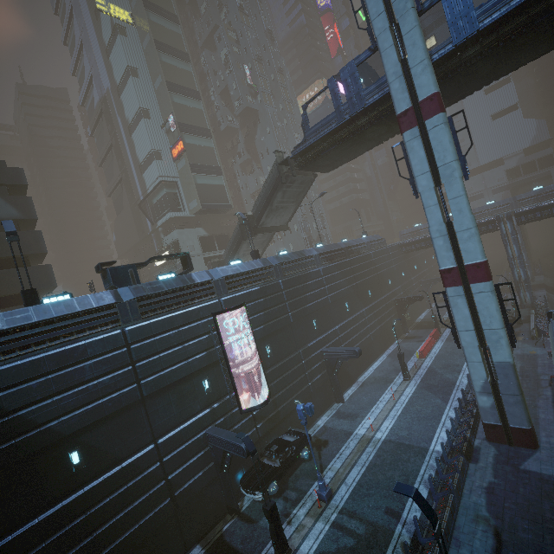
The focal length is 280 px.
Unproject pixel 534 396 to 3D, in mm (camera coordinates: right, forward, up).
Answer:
(17127, 18422, -7916)

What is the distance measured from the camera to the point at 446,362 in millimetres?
26422

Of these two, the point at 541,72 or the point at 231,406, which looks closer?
the point at 231,406

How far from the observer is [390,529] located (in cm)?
1249

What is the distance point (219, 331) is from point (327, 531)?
11.3m

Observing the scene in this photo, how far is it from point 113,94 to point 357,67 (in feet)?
134

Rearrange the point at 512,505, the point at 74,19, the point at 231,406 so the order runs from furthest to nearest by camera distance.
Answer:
1. the point at 74,19
2. the point at 231,406
3. the point at 512,505

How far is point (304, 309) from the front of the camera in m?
24.1

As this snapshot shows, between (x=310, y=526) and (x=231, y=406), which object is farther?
(x=231, y=406)

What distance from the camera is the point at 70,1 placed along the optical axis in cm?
4641

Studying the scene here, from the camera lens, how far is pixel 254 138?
52.3 meters

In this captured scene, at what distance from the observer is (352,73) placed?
17.8m

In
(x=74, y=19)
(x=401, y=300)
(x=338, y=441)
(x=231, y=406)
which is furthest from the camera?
(x=74, y=19)

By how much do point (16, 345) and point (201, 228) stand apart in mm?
31612

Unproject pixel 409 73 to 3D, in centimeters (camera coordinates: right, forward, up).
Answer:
(703, 1474, 1085)

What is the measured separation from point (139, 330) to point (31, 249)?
1652 centimetres

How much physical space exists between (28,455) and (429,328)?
3976cm

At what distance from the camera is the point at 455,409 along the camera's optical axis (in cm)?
1752

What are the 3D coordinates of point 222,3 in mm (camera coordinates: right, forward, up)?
(-9943, 50906, 50190)

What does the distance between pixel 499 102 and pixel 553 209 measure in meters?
47.3

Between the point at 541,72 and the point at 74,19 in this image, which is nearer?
the point at 74,19

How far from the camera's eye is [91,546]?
11.5 meters

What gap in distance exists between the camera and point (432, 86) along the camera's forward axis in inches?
561
